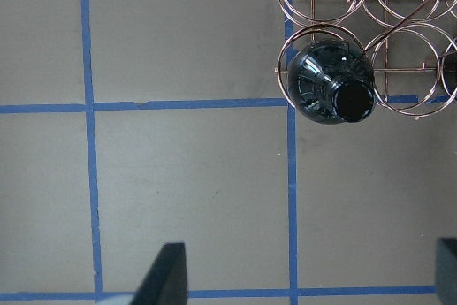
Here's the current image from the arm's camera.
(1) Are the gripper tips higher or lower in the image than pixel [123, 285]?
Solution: Higher
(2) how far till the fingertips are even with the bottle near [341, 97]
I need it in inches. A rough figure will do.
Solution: Approximately 3 in
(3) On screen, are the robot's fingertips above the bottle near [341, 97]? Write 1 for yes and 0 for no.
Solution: 0
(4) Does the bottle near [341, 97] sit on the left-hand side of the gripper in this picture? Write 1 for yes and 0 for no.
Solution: 0
